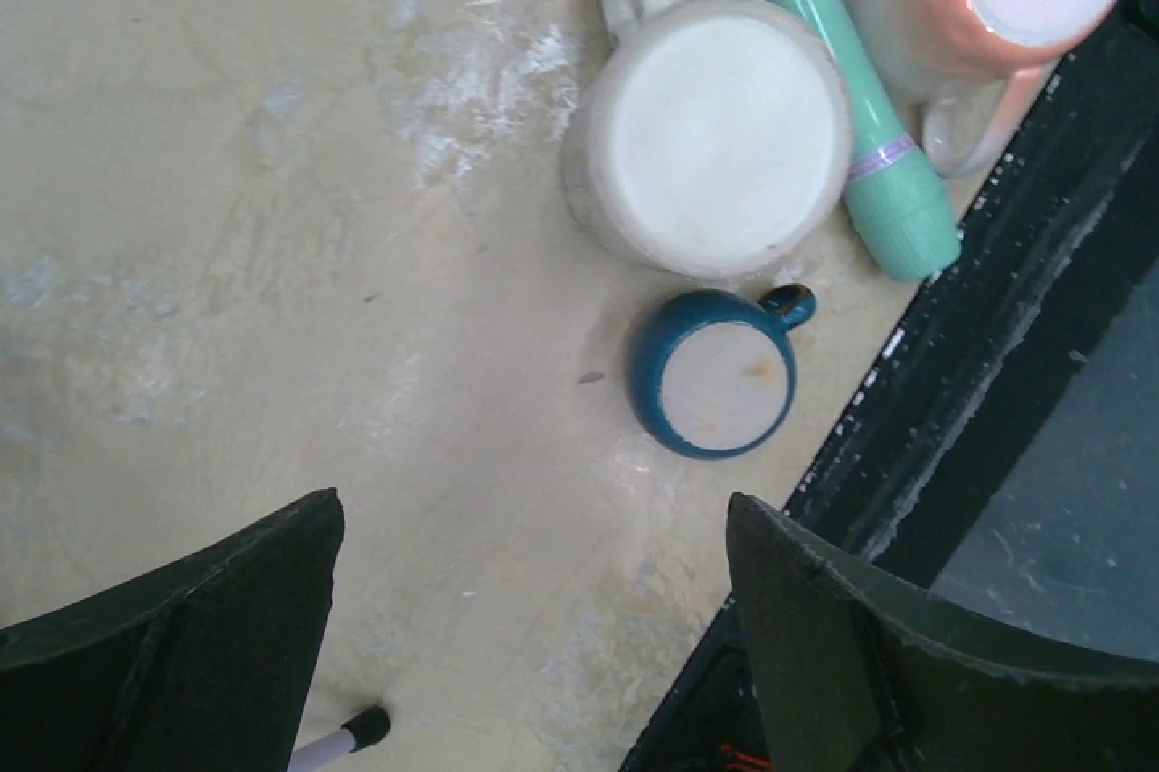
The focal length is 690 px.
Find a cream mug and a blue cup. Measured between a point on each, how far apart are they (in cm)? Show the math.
Cream mug: pixel (945, 44), depth ≈ 29.1 cm
Blue cup: pixel (709, 354), depth ≈ 32.1 cm
Offset across the image ≈ 16.2 cm
Depth offset = 32.1 − 29.1 = 3.0 cm
Straight-line distance = √(offset across the image² + depth offset²) = √(16.2² + 3.0²) = 16.5 cm
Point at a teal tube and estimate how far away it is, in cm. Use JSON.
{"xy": [894, 192], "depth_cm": 33.4}
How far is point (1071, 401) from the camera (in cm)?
40.5
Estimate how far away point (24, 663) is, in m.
0.06
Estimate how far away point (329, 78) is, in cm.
33.5
